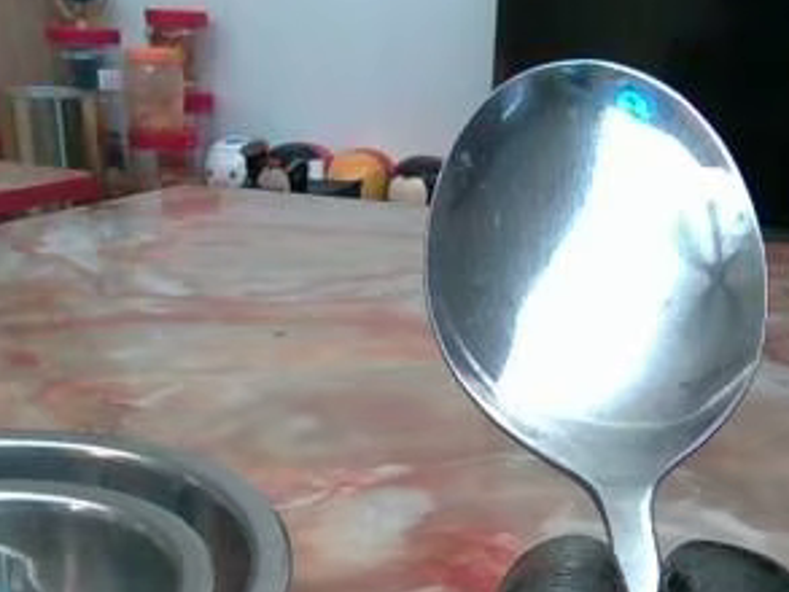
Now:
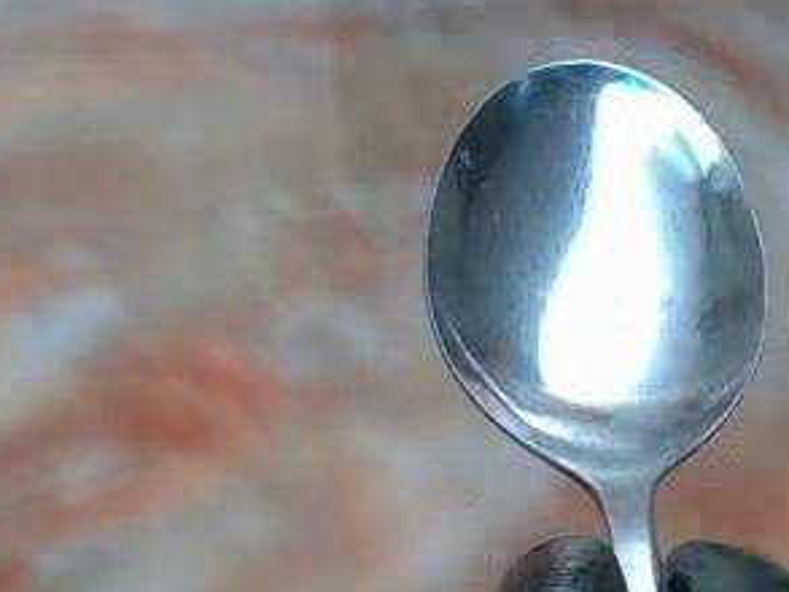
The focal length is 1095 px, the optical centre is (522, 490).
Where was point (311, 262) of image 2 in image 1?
[559, 491]
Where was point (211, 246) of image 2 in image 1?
[486, 472]
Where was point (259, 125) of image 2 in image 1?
hidden
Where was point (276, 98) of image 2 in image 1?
hidden
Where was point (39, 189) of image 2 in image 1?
[353, 419]
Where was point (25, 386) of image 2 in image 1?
[372, 544]
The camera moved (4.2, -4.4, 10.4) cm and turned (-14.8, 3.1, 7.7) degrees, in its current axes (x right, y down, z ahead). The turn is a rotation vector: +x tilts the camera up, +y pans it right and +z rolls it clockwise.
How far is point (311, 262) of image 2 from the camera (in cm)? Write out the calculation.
Match in image 1: (559, 491)
Lens distortion: small
Without the rotation = (559, 491) rotated by (14.8, -3.1, -7.7) degrees = (480, 201)
Disparity in x = 480 - 311 = 169 px
Pixels from centre = 480 - 522 = -42 px
Depth = (focal length · move right - pixels from centre · move ahead) / disparity = (1095 · 4.2 - (-42) · 10.4) / 169 = (4599 - (-436.8)) / 169 = 5035.8 / 169 = 29.8 cm
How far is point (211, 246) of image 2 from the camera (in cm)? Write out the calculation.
Match in image 1: (486, 472)
Lens distortion: small
Without the rotation = (486, 472) rotated by (14.8, -3.1, -7.7) degrees = (402, 191)
Disparity in x = 402 - 211 = 191 px
Pixels from centre = 402 - 522 = -120 px
Depth = (focal length · move right - pixels from centre · move ahead) / disparity = (1095 · 4.2 - (-120) · 10.4) / 191 = (4599 - (-1248)) / 191 = 5847 / 191 = 30.6 cm
